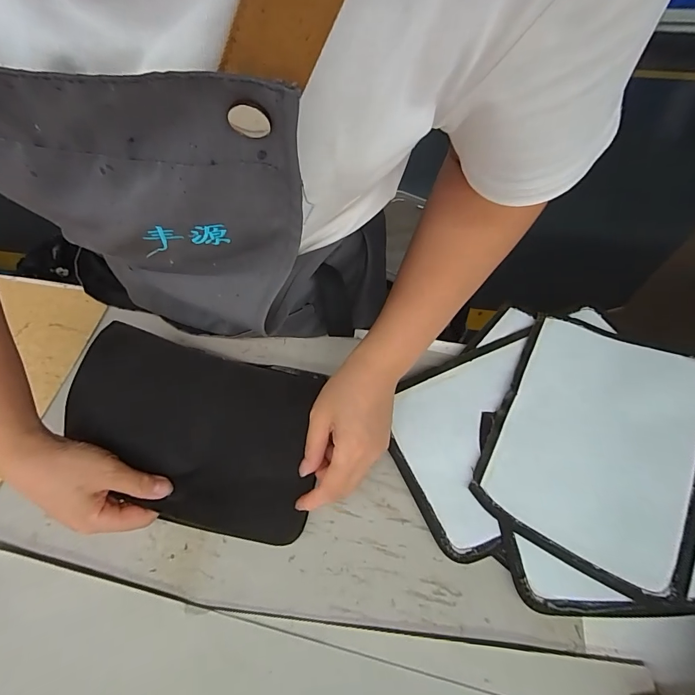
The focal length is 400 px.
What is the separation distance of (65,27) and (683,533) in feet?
1.52

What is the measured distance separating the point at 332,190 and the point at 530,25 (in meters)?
0.09

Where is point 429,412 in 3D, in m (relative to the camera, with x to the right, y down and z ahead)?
(0.074, 0.059, 0.381)

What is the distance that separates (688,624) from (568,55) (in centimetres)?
35.8

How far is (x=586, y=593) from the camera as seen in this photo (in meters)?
0.32

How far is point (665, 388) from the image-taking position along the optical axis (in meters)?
0.38

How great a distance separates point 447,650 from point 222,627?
16.4cm

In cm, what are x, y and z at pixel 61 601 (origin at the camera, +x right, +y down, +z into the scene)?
(-22.5, 19.7, 31.3)

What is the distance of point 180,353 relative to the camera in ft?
1.21

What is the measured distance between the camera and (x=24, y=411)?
28.6cm

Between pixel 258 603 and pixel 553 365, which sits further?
pixel 553 365

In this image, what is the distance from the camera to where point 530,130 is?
18.5 cm

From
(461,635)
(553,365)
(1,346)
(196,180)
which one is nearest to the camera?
(196,180)

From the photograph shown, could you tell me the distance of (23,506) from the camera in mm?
347

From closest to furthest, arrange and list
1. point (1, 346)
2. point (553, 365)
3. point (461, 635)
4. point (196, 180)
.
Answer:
point (196, 180)
point (1, 346)
point (461, 635)
point (553, 365)

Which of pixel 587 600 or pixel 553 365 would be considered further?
pixel 553 365

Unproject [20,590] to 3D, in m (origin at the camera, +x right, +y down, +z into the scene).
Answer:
(-0.259, 0.190, 0.313)

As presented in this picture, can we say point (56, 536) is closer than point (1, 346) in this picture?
No

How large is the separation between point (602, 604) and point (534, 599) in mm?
47

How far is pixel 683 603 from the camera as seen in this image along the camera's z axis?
29.8 centimetres

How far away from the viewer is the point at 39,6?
0.383 feet

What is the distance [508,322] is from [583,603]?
0.24 metres

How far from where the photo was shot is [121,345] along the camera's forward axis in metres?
0.35
